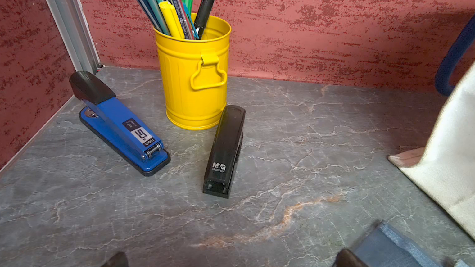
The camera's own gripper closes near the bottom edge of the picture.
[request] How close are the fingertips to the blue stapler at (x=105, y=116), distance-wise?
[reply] about 21.0 cm
